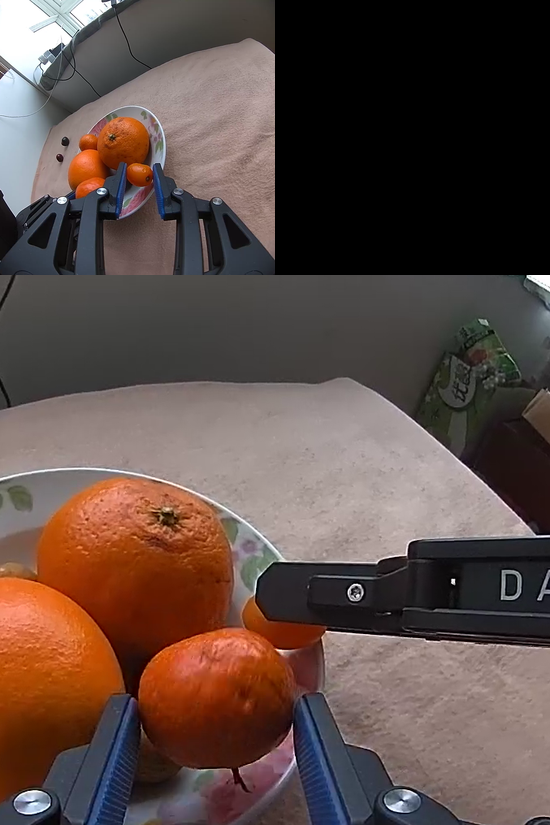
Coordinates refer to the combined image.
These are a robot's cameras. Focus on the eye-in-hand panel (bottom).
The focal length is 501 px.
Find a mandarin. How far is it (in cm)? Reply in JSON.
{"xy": [215, 697], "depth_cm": 10.8}
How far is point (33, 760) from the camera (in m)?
0.111
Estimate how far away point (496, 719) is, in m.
0.212
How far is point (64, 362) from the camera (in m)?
0.437
